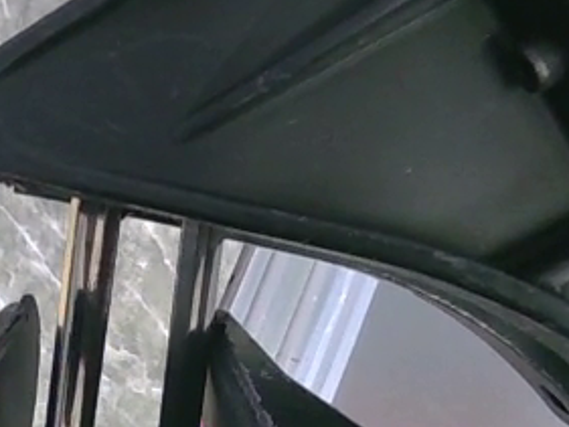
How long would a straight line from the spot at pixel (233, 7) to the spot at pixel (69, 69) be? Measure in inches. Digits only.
0.9
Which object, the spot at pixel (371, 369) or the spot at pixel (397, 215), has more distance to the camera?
spot at pixel (371, 369)
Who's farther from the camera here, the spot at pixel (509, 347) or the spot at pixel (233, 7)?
spot at pixel (509, 347)
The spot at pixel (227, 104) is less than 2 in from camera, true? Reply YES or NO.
NO
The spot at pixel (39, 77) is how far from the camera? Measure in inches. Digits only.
4.2
